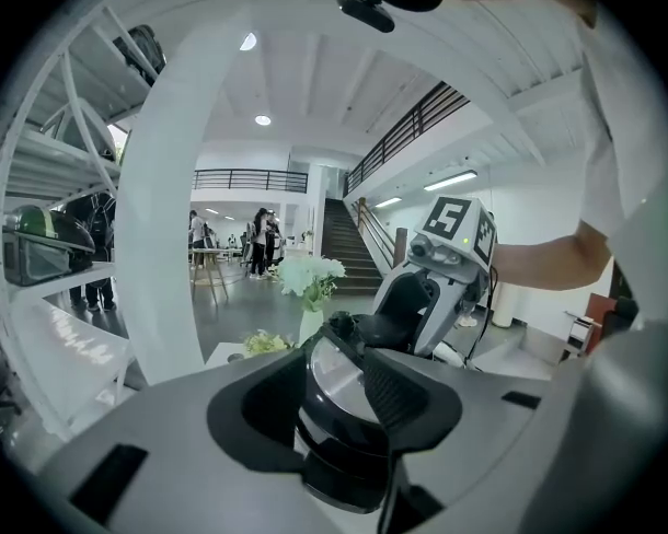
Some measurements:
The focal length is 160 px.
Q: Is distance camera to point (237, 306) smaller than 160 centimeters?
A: nope
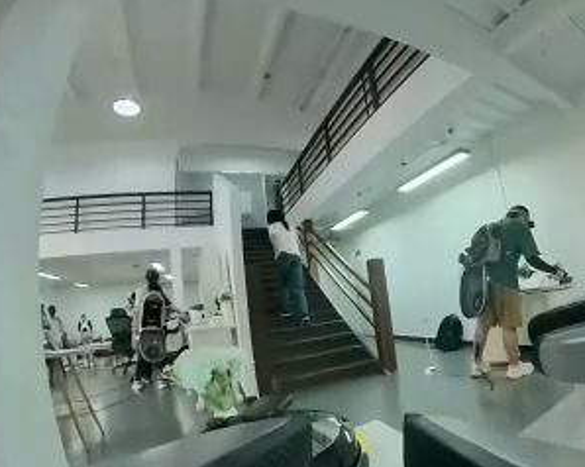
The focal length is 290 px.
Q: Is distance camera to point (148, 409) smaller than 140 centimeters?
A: nope
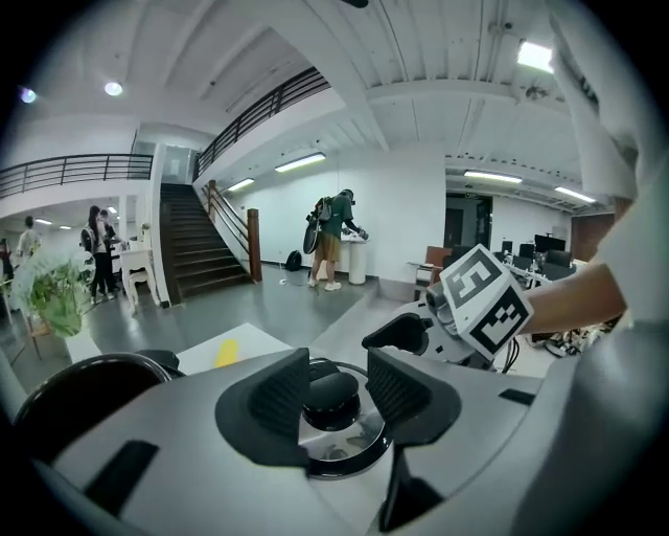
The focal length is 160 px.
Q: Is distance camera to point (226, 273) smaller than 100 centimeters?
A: nope
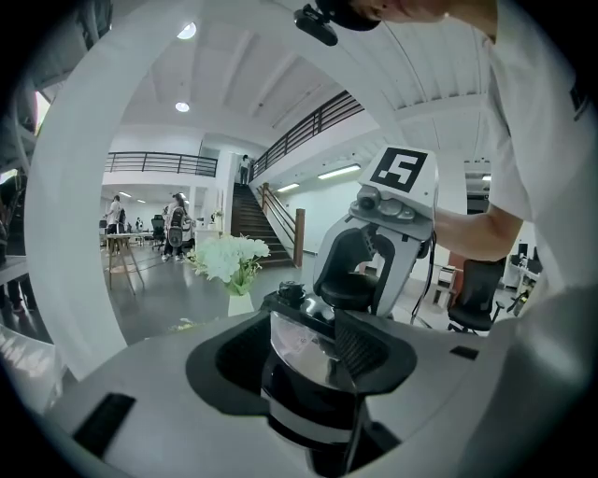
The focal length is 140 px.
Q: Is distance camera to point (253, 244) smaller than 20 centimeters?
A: nope
